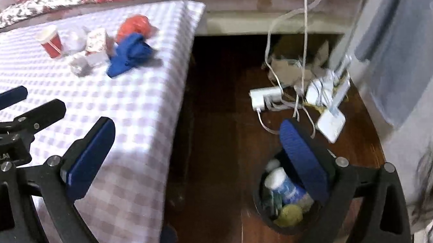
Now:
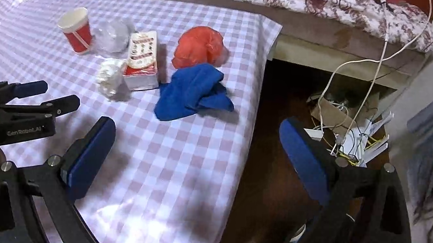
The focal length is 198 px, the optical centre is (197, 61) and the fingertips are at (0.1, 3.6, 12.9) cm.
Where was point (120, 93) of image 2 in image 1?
[86, 71]
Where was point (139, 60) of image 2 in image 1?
[94, 46]
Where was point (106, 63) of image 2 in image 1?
[74, 55]
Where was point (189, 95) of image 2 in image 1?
[127, 55]
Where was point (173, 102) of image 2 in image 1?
[118, 64]
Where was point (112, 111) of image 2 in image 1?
[81, 82]
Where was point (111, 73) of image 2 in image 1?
[76, 57]
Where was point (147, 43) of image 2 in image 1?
[98, 35]
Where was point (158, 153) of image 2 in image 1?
[110, 97]
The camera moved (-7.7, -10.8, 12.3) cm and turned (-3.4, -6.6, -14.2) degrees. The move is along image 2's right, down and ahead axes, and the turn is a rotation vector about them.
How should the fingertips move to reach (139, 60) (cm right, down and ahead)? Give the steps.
Same point in image 1: (94, 46)
Lens distortion: too large to triangulate
Estimated depth ≈ 31.0 cm
Right of the camera ≈ -9.3 cm
Down from the camera ≈ -0.2 cm
From the fingertips = (right, down, depth) - fingertips = (-9.3, -0.2, 31.0) - (0.1, 3.6, 12.9) = (-9.4, -3.8, 18.1) cm
Between the fingers? no
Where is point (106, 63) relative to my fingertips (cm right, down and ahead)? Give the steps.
Same point in image 1: (74, 55)
Lens distortion: too large to triangulate
Estimated depth ≈ 31.0 cm
Right of the camera ≈ -15.2 cm
Down from the camera ≈ 0.3 cm
From the fingertips = (right, down, depth) - fingertips = (-15.2, 0.3, 31.0) - (0.1, 3.6, 12.9) = (-15.3, -3.3, 18.1) cm
Between the fingers? no
